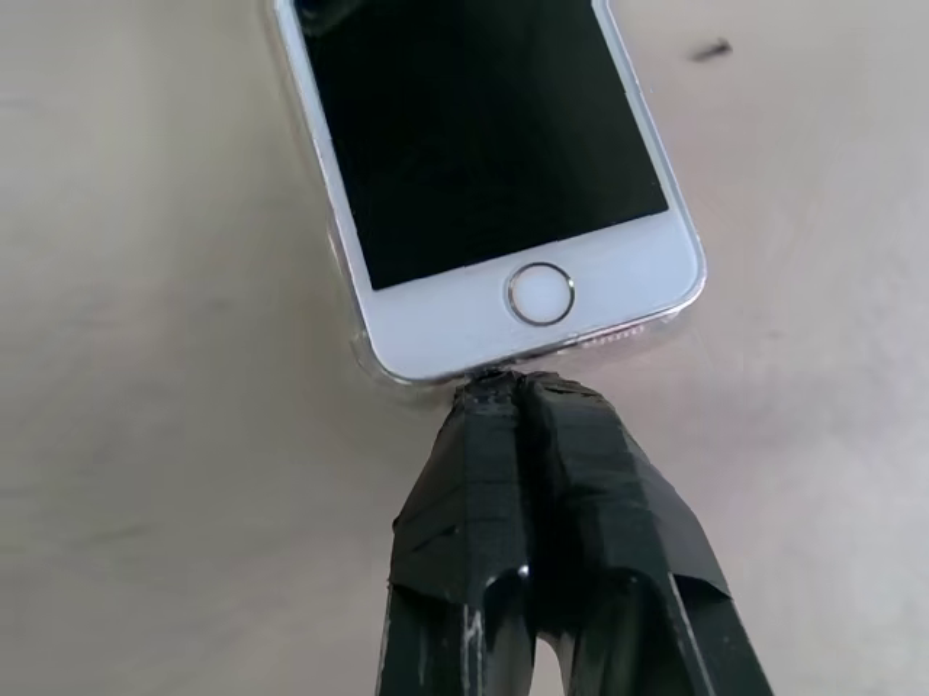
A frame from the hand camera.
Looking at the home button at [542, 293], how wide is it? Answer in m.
0.011 m wide.
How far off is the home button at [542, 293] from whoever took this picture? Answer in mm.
Approximately 98 mm.
